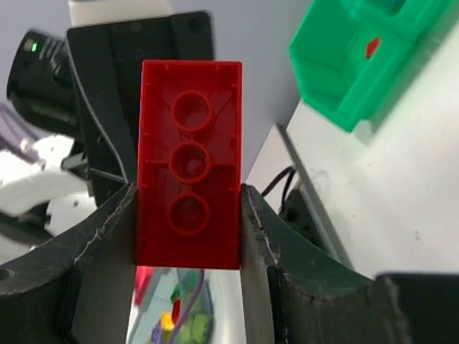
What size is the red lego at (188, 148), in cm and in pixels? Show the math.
Real size: about 6.4 cm
Endpoints: (187, 267), (190, 61)
Size in pixels = sqrt((190 - 187)^2 + (267 - 61)^2) = 206 px
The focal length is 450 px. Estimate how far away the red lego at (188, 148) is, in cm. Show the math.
Distance from the camera = focal length * real size / size in pixels = 450 * 6.4 / 206 = 14.0 cm
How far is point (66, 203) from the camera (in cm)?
55.0
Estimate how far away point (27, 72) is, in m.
0.30
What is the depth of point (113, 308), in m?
0.11
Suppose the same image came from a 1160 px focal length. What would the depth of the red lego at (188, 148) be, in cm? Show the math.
Distance from the camera = focal length * real size / size in pixels = 1160 * 6.4 / 206 = 36.0 cm
